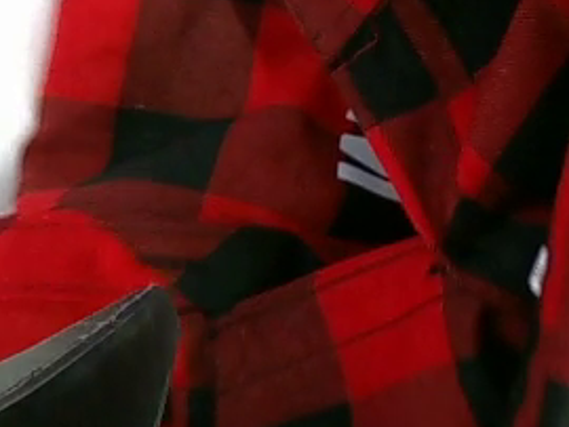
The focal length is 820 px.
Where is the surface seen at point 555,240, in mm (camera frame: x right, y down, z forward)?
(55, 6, 161)

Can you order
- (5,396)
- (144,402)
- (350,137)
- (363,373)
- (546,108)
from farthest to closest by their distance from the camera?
(350,137) > (363,373) > (546,108) > (144,402) > (5,396)

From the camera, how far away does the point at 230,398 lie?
8.66 inches

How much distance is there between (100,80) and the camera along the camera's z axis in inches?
9.97

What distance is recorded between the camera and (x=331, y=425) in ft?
0.716

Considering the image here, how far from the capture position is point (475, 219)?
0.195 m

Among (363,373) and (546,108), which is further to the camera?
(363,373)

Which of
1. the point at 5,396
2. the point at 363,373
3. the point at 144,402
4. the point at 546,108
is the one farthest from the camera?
the point at 363,373

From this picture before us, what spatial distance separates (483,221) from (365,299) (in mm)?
39

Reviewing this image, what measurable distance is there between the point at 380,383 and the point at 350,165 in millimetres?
74

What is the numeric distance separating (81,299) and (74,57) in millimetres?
81

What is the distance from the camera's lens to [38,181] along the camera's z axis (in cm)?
25.0

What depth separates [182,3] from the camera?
0.256 meters

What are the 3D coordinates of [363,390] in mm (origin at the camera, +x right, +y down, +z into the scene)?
(21, 46, 214)

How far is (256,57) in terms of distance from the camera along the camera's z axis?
26.6cm

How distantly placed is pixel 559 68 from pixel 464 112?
0.096 ft

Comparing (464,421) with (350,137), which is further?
(350,137)

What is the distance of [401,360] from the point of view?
206mm

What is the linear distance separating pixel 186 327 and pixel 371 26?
9.4cm

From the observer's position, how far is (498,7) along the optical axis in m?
0.201

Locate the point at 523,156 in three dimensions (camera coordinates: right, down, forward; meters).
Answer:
(0.056, -0.014, 0.188)

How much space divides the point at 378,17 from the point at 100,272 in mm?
99
